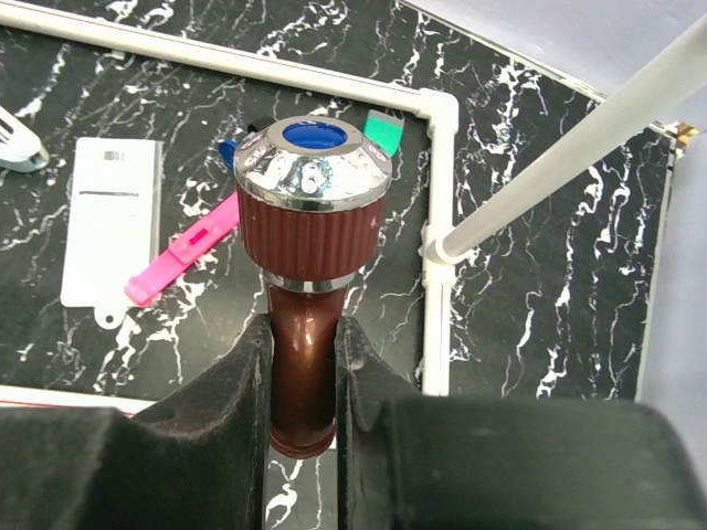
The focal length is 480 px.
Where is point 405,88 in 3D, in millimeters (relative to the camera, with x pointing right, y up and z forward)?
(61, 206, 563)

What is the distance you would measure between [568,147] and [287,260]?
24.9cm

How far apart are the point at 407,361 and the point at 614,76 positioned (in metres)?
0.495

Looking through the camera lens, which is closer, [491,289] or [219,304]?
[219,304]

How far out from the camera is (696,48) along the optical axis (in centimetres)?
21.4

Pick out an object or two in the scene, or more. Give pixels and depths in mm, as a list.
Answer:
- dark brown faucet [306, 237]: 106 mm

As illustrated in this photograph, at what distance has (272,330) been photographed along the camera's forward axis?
129 mm

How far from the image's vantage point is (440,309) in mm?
485

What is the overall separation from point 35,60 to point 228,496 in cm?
57.3

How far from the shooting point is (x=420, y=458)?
32 mm

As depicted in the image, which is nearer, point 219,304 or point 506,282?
point 219,304

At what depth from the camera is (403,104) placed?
21.99 inches

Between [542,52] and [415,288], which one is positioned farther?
[542,52]

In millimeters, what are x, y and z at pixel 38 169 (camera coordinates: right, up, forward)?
(-304, 92, 446)

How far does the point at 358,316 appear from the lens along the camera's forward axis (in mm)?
487

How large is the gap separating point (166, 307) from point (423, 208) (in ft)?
0.964

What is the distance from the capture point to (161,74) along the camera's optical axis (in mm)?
511

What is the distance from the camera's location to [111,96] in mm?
488
